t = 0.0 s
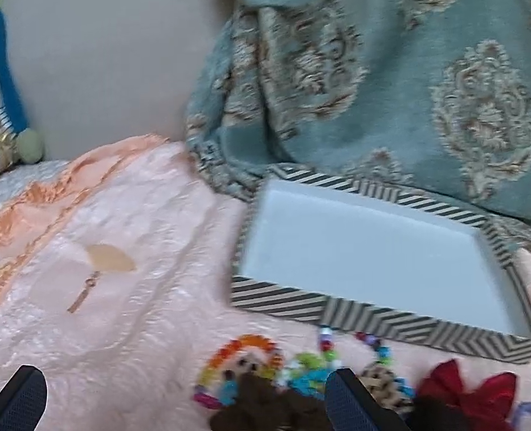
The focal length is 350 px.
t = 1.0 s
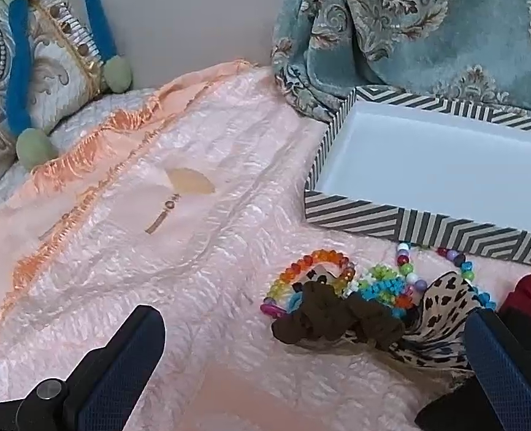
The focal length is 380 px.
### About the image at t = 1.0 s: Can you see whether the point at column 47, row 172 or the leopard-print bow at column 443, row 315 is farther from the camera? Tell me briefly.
The point at column 47, row 172 is more distant.

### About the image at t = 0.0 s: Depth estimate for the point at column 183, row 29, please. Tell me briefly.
52.5 centimetres from the camera.

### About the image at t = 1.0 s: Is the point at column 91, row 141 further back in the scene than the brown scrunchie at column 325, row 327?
yep

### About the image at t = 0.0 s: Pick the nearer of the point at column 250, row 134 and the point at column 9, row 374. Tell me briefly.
It looks like the point at column 9, row 374 is nearer.

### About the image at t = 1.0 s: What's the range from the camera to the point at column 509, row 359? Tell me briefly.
Roughly 7.2 centimetres from the viewpoint.

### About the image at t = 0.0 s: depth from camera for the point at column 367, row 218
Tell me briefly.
Roughly 45.5 centimetres from the viewpoint.

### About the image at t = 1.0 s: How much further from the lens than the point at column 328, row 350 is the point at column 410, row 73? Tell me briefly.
24.4 centimetres, approximately.

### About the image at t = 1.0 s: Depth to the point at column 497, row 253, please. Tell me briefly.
26.7 centimetres or so.

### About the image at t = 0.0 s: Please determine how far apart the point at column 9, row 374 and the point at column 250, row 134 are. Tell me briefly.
Approximately 42.8 centimetres.

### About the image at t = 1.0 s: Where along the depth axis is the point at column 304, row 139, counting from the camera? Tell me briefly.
Maybe 43.4 centimetres.

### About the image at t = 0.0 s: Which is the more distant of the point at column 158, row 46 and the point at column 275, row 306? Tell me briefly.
The point at column 158, row 46 is deeper.

